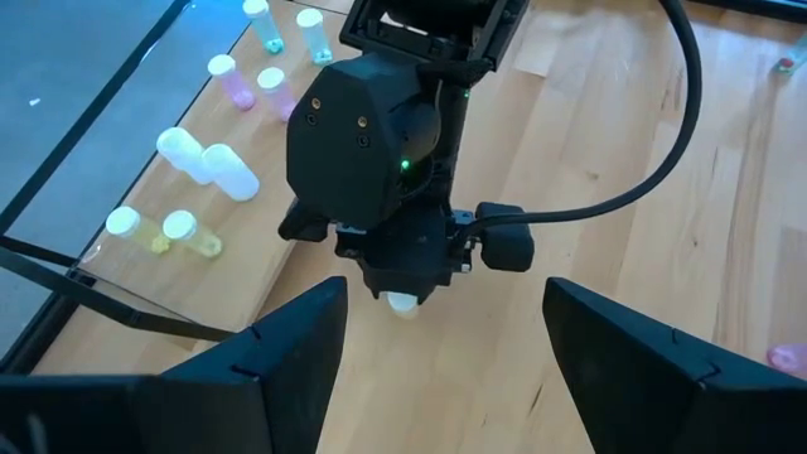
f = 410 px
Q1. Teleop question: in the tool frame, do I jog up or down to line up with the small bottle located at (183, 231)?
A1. down

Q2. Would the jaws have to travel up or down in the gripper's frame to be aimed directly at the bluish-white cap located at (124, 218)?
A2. down

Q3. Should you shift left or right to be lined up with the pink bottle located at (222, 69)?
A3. left

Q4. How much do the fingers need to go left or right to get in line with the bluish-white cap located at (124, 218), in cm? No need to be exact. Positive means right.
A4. -27

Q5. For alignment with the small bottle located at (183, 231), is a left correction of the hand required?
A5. yes

